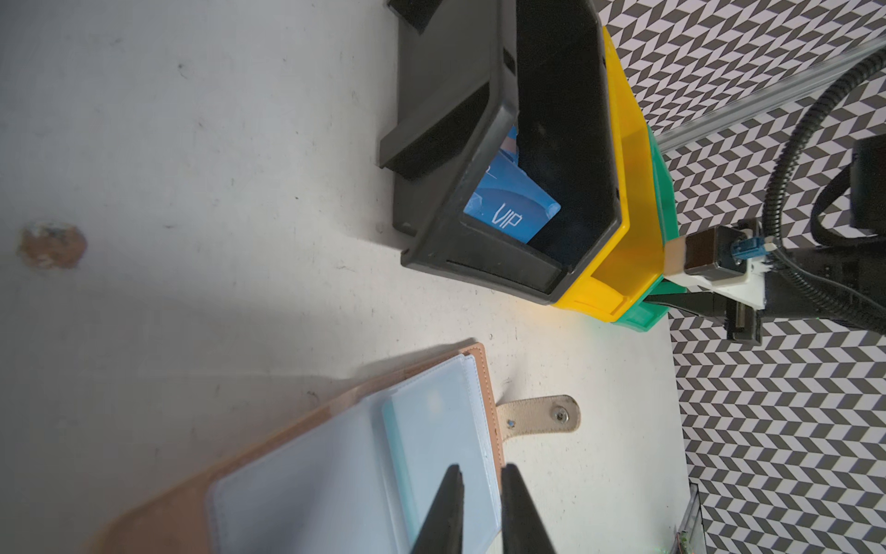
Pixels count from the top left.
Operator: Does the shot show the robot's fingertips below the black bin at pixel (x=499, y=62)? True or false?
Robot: True.
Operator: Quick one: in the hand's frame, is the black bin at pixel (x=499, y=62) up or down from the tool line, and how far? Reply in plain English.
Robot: The up/down move of the end effector in its own frame that lines it up with the black bin at pixel (x=499, y=62) is 0.107 meters up.
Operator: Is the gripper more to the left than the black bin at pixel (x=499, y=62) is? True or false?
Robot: true
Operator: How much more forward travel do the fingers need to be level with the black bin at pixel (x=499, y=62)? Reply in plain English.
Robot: Counting only the direction the gripper points, the black bin at pixel (x=499, y=62) is ahead of the jaw tips by 0.065 meters.
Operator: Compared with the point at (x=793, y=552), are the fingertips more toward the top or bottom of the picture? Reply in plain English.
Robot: The fingertips are closer to the top edge than the point at (x=793, y=552).
